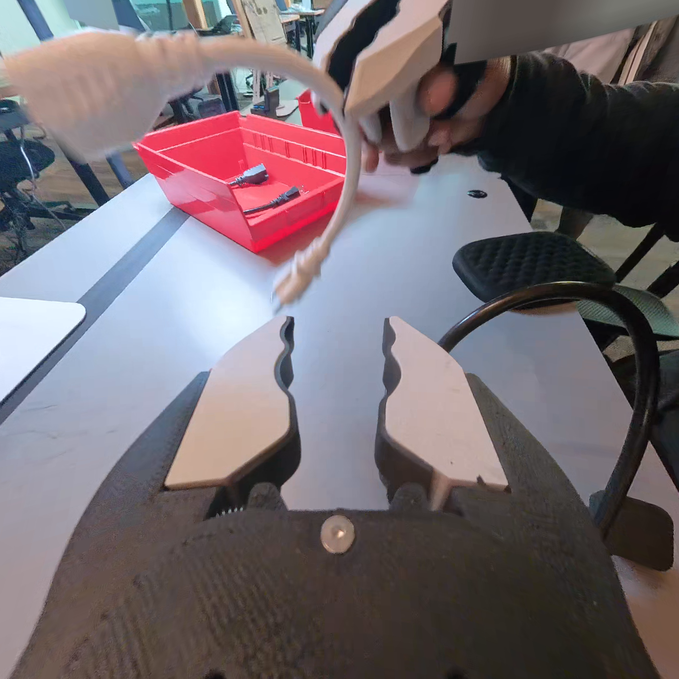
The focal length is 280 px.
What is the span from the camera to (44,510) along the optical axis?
21.3cm

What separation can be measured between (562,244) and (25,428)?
2.073ft

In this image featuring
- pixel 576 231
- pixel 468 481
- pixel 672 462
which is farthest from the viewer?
pixel 576 231

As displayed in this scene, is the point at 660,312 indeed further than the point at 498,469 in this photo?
Yes

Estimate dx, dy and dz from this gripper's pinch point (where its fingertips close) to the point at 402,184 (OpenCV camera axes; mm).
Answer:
(126, -299, 421)

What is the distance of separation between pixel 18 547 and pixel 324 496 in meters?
0.215

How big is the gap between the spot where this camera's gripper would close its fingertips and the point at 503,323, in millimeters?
256

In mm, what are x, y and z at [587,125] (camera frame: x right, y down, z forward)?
(216, -186, 249)

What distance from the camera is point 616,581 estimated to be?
0.157ft

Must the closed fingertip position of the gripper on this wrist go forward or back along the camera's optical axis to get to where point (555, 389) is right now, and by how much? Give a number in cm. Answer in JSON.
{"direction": "forward", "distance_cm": 12.3}

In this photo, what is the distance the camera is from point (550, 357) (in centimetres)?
29.1

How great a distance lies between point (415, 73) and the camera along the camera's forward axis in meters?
0.129

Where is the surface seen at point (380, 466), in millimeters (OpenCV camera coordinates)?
(11, 34, 78)

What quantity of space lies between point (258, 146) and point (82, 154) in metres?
0.570

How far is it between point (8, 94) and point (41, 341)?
5.588ft

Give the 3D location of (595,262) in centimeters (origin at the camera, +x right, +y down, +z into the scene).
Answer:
(32.2, -9.7, 35.8)

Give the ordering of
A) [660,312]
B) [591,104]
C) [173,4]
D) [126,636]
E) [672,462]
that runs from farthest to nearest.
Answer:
[173,4]
[660,312]
[591,104]
[672,462]
[126,636]

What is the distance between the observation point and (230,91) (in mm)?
3233

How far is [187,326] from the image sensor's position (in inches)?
13.03

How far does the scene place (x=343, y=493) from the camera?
8.49 inches

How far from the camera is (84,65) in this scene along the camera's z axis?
0.077 metres

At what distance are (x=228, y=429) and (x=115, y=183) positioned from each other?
10.582ft

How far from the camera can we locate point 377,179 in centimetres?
58.4

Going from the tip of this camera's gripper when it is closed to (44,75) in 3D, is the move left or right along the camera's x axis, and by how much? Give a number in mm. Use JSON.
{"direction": "left", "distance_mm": 76}

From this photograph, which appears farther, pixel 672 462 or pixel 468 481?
pixel 672 462

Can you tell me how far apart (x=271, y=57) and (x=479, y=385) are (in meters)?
0.139

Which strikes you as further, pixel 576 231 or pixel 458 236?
pixel 576 231
